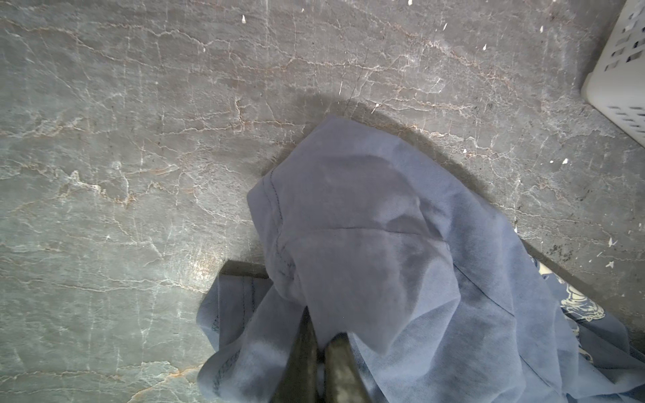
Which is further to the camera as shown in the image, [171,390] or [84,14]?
[171,390]

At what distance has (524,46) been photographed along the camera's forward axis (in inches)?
7.67

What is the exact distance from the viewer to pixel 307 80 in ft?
0.545

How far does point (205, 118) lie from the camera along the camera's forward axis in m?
0.157

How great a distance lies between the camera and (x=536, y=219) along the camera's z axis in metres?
0.219

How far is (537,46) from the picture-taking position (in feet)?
0.647

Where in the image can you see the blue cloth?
(366,216)

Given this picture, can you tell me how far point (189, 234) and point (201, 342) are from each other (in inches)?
3.16

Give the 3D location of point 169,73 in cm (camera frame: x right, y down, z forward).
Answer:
(-10.2, -7.6, 15.0)

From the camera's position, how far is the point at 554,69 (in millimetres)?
203

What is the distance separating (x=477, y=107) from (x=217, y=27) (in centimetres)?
21.1

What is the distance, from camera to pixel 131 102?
14.8 cm

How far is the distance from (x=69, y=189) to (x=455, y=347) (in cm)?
27.7

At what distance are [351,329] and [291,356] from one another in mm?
31

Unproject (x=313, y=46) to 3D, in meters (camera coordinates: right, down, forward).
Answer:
(-0.006, -0.101, 0.164)

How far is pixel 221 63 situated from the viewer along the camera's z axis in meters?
0.155

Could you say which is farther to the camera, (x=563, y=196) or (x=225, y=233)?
(x=563, y=196)

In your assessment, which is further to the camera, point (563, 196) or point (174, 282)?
point (563, 196)
